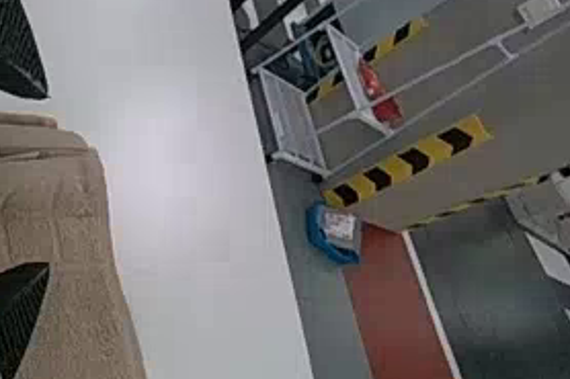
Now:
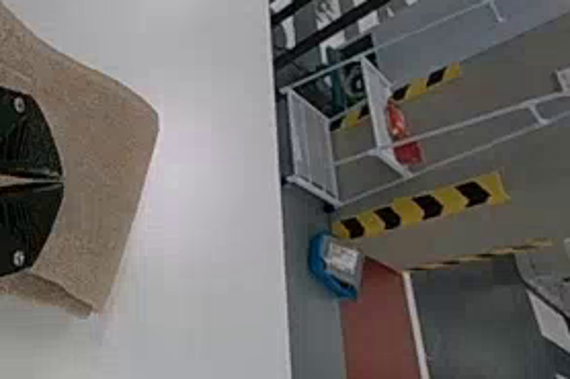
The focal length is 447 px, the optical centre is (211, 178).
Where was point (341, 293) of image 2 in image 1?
[343, 261]
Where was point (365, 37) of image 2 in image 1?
[327, 7]
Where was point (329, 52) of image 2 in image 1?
[293, 27]
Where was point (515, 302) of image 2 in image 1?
[515, 245]
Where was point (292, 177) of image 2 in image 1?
[277, 153]
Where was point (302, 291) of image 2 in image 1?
[304, 261]
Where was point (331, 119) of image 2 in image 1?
[306, 92]
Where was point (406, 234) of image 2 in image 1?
[399, 192]
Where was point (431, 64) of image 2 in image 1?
[395, 22]
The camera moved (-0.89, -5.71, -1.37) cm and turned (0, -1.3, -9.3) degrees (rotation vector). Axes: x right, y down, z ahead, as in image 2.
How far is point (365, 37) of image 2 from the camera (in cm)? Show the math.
In image 1: (327, 7)
Lens distortion: small
With the camera's turn undone = (327, 7) rotated by (0, 1.3, 9.3) degrees = (364, 28)
Disparity in y = 28 - 37 = -9 px, too small to triangulate
Estimated depth ~ 266.6 cm
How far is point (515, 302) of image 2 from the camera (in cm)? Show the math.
In image 1: (515, 245)
Lens distortion: small
With the camera's turn undone = (515, 245) rotated by (0, 1.3, 9.3) degrees = (515, 296)
Disparity in y = 296 - 302 = -6 px, too small to triangulate
Estimated depth ~ 467.3 cm
